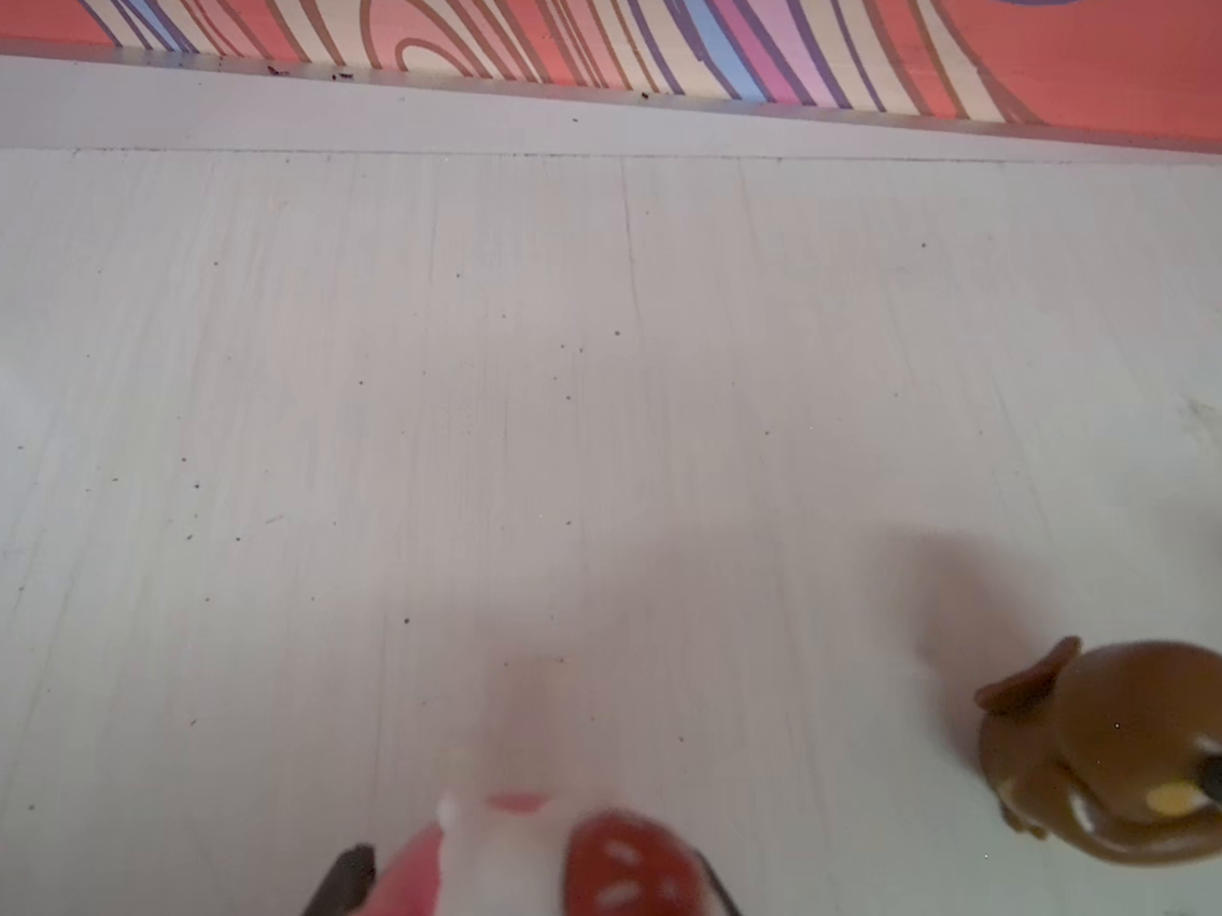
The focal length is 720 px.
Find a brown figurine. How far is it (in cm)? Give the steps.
Pixel: (1143, 743)
Opposite edges: (1133, 863), (1142, 643)
Apparent size = √((1142 − 1133)² + (863 − 643)²) = 220 px
True size ≈ 3.3 cm
Depth = focal length × true size / apparent size = 720 × 3.3 / 220 = 10.8 cm
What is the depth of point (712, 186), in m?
0.214
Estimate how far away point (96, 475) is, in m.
0.164
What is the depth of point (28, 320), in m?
0.184
